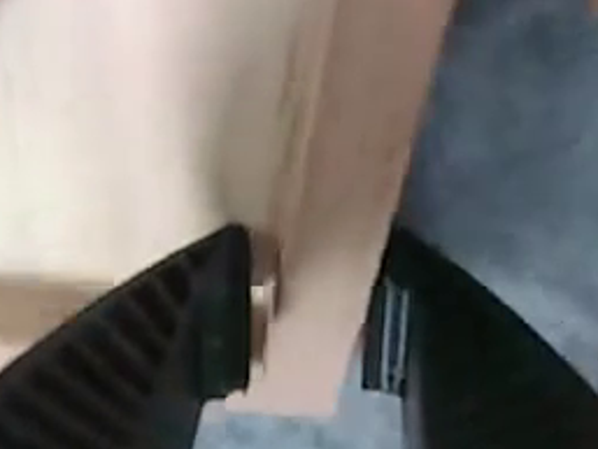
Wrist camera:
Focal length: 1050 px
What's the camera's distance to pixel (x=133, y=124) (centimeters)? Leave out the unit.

11.2

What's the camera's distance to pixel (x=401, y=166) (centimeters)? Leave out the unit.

10.1

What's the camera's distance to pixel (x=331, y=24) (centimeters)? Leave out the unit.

9.1

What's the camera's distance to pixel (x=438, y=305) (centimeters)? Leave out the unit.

10.9

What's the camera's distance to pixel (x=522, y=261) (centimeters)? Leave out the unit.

12.3

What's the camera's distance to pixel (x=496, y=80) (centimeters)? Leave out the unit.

10.4

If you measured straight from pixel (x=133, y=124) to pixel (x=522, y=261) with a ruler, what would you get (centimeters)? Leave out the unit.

4.7

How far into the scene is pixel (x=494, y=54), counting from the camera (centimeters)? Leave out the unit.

10.2

